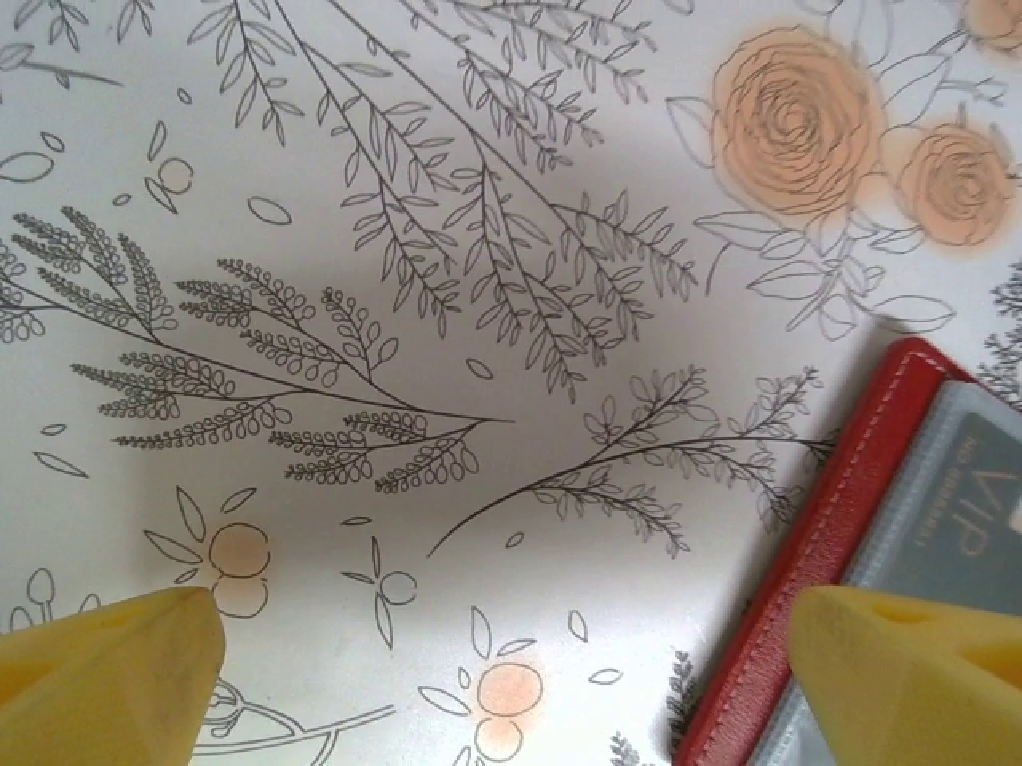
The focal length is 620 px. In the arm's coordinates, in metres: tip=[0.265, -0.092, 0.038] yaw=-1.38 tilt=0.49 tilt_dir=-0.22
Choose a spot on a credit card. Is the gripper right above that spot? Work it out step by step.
Credit card: at (942, 541)
Where the gripper would land: (498, 561)
Offset right in the image: about 0.090 m
Offset up in the image: about 0.000 m
Image right, in the arm's axes = (cos(yaw), sin(yaw)) = (cos(-1.38), sin(-1.38)) = (0.190, -0.982)
Image up, in the arm's axes = (-sin(yaw), cos(yaw)) = (0.982, 0.190)
Move = offset right * image right + offset up * image up = 0.090 * (0.190, -0.982) + 0.000 * (0.982, 0.190) = (0.017, -0.088) m
Goal = tip + move = (0.265, -0.092) + (0.017, -0.088) = (0.282, -0.180) m
Length of the move = sqrt(0.017^2 + (-0.088)^2) = 0.090 m
Lined up (within 0.02 m)? 0.090 >= 0.02, so no
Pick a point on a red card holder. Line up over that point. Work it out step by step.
Red card holder: at (751, 679)
Where the gripper would land: (498, 561)
Offset right in the image: about 0.050 m
Offset up in the image: about -0.026 m
Image right, in the arm's axes = (cos(yaw), sin(yaw)) = (cos(-1.38), sin(-1.38)) = (0.190, -0.982)
Image up, in the arm's axes = (-sin(yaw), cos(yaw)) = (0.982, 0.190)
Move = offset right * image right + offset up * image up = 0.050 * (0.190, -0.982) + (-0.026) * (0.982, 0.190) = (-0.016, -0.054) m
Goal = tip + move = (0.265, -0.092) + (-0.016, -0.054) = (0.249, -0.146) m
Length of the move = sqrt((-0.016)^2 + (-0.054)^2) = 0.056 m
Lined up before the move (within 0.02 m)? 0.056 >= 0.02, so no
